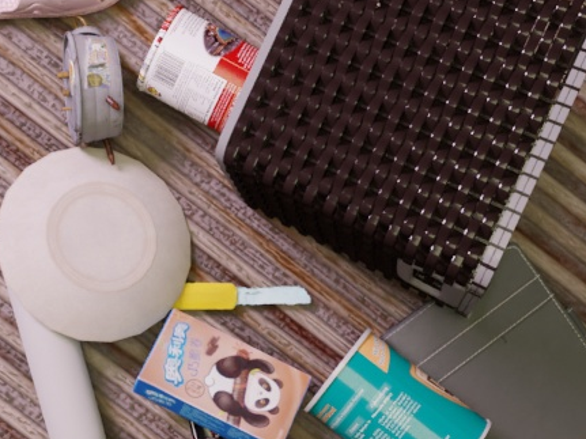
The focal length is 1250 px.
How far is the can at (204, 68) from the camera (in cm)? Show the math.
Opposite edges: (149, 46), (239, 92)
Actual size ≈ 9.5 cm
Size in the image = sqrt((239 - 149)^2 + (92 - 46)^2) = 101 px
Distance from the camera = focal length * actual size / size in the image = 1250 * 9.5 / 101 = 117.6 cm
